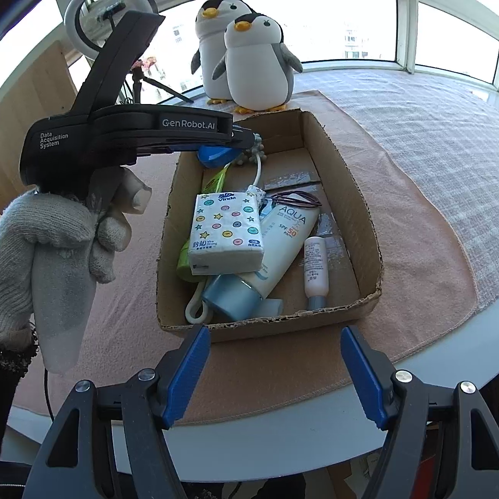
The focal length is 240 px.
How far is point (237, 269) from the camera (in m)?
0.175
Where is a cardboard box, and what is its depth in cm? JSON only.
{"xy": [350, 182], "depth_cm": 19.3}
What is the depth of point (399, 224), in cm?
23.6
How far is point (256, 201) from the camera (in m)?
0.200
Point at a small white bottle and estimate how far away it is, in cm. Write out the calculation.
Position in the image: (316, 265)
Opposite edges: (304, 273), (328, 273)
Apparent size = 328 − 304 = 24 px
Actual size ≈ 2.1 cm
Depth = focal length × actual size ÷ apparent size = 240 × 2.1 ÷ 24 = 21.0 cm
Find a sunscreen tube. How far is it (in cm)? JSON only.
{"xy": [288, 238], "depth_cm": 20.8}
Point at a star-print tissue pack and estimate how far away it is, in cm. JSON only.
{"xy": [227, 234], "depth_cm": 16.8}
